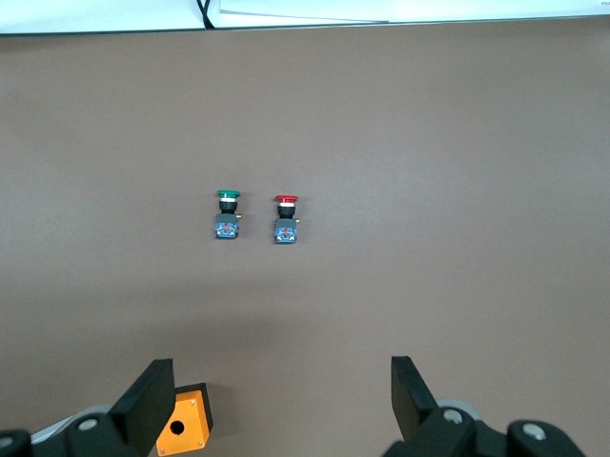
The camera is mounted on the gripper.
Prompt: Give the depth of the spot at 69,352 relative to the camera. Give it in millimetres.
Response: The spot at 69,352 sits about 619 mm away.

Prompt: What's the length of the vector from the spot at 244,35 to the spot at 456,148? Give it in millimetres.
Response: Estimated: 411 mm.

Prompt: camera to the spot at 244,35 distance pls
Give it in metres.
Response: Estimated at 0.62 m.

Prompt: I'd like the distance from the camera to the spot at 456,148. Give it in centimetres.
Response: It's roughly 64 cm from the lens.

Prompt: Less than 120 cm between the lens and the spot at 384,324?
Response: Yes.

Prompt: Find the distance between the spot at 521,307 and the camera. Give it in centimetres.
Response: The camera is 64 cm from the spot at 521,307.

